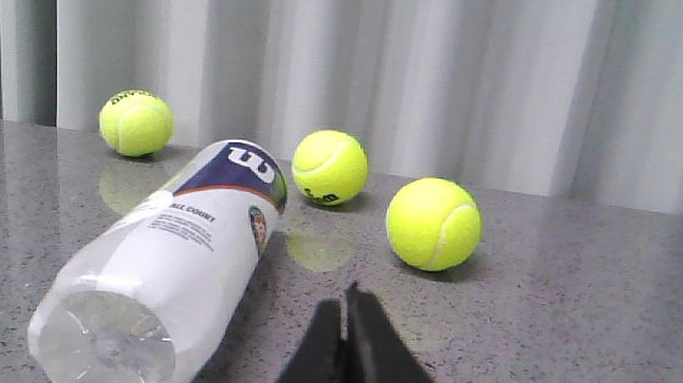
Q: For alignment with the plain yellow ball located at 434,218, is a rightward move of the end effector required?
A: Yes.
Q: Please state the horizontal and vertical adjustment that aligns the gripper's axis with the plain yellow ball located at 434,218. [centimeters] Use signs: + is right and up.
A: [6.0, -9.7]
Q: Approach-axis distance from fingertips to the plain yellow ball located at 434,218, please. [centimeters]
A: 27.1
